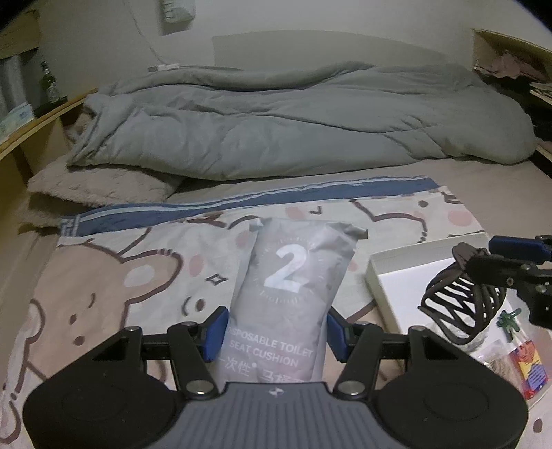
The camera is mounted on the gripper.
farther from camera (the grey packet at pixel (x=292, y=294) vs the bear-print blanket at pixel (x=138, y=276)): the bear-print blanket
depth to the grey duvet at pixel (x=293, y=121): 62.9 cm
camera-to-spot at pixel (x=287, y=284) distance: 12.7 cm
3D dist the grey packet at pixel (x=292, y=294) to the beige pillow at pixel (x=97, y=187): 58.4 cm
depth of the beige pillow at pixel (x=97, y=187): 48.5 cm
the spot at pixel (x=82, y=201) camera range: 47.4 cm
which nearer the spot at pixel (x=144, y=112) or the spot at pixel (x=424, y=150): the spot at pixel (x=144, y=112)
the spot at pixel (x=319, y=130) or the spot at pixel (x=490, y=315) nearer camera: the spot at pixel (x=490, y=315)
